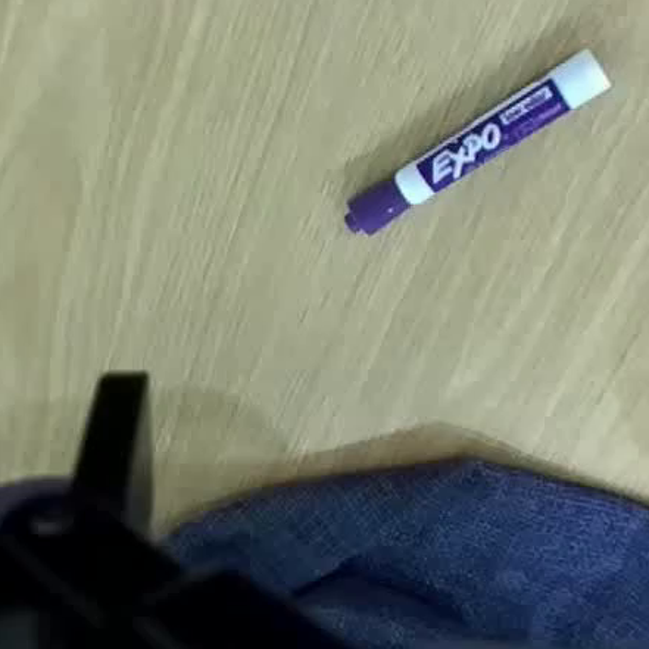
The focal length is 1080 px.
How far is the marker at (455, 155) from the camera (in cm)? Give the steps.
Physical size ~ 12.1 cm
Edges: (345, 223), (601, 66)
Apparent size = sqrt((601 - 345)**2 + (223 - 66)**2) = 300 px
Depth = focal length * physical size / apparent size = 1080 * 12.1 / 300 = 43.6 cm
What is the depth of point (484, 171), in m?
0.462
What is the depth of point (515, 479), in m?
0.517
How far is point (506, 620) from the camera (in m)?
0.540
